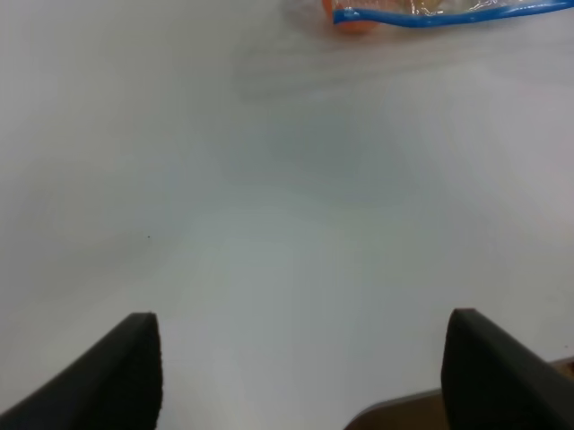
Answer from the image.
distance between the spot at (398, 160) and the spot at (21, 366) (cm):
32.0
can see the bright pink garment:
False
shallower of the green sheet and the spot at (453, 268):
Not in the image
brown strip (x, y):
(403, 414)
